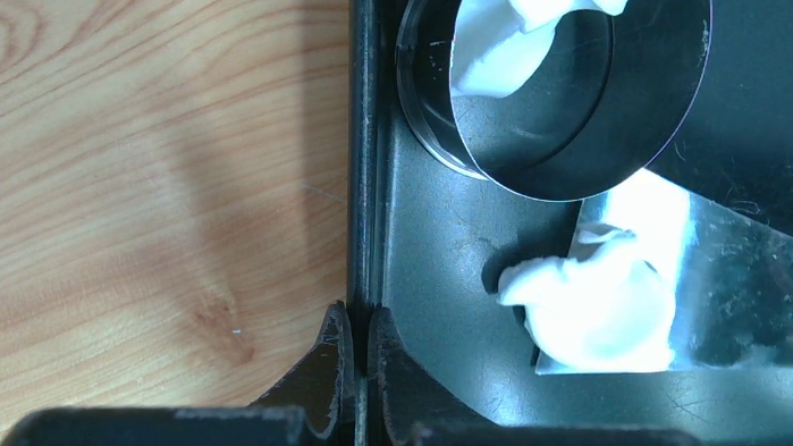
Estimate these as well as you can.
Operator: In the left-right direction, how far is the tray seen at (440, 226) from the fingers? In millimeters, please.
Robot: right: 25
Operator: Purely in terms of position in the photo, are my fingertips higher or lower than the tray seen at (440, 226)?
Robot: lower
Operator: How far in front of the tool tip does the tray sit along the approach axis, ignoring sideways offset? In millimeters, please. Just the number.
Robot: 28
